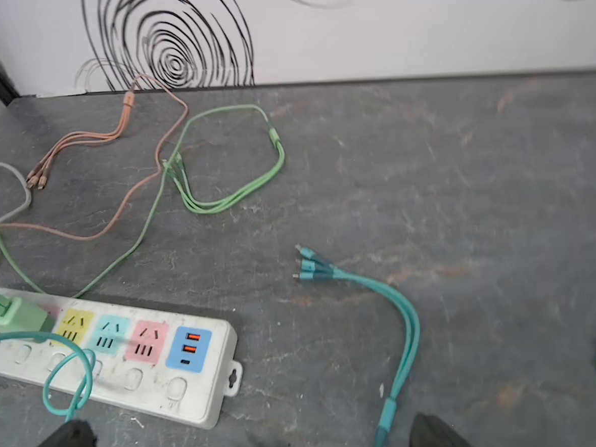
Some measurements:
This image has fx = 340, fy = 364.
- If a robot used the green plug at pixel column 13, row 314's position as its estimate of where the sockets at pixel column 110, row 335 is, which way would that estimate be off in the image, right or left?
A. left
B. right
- A
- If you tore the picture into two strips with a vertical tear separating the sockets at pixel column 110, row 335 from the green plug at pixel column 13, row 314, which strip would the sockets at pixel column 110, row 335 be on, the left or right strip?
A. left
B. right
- B
